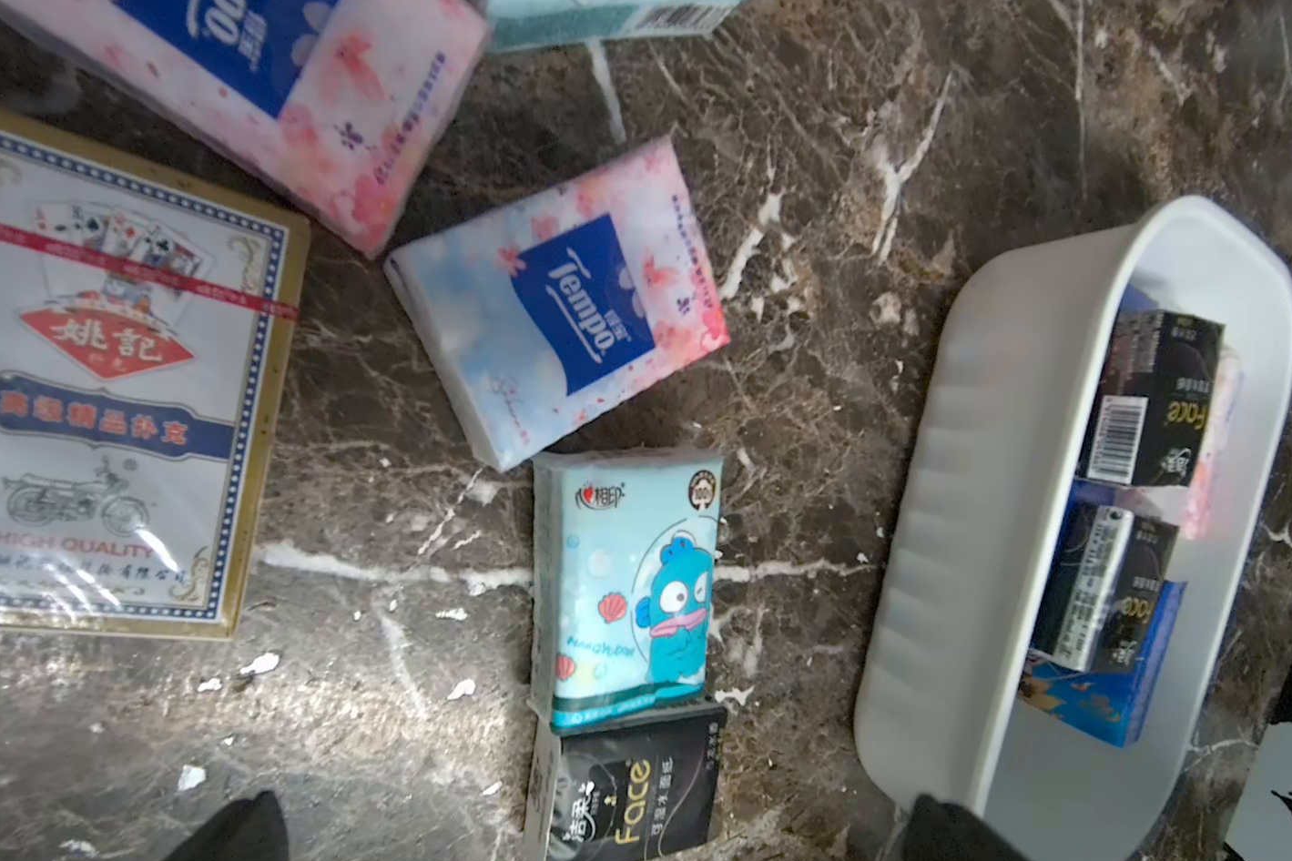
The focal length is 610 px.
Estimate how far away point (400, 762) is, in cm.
17.9
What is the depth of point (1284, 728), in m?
0.588
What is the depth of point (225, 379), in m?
0.126
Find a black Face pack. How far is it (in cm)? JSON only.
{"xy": [625, 795], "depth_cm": 19.1}
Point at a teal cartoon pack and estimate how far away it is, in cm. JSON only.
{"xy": [625, 582], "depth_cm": 16.7}
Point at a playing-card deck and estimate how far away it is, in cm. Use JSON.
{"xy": [80, 371], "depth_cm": 11.6}
